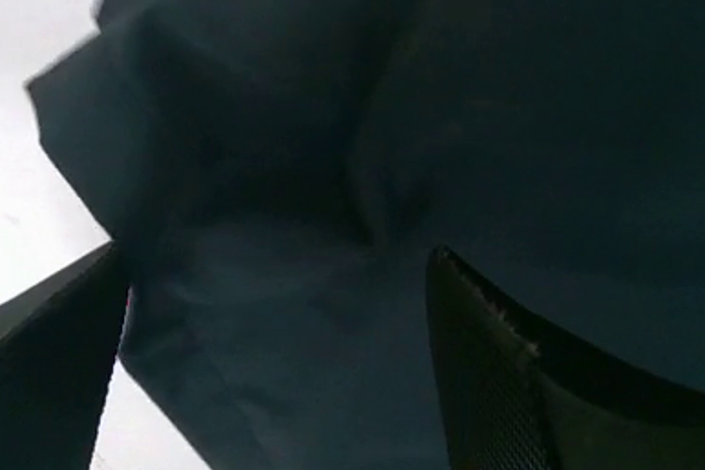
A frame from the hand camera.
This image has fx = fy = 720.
**Left or right of the claw is the dark fabric at (607,86)?**
right

**how far is the dark fabric at (607,86) in front of gripper along the direction its pointing
[millimetres] Roughly is fine. Digits only.**
32

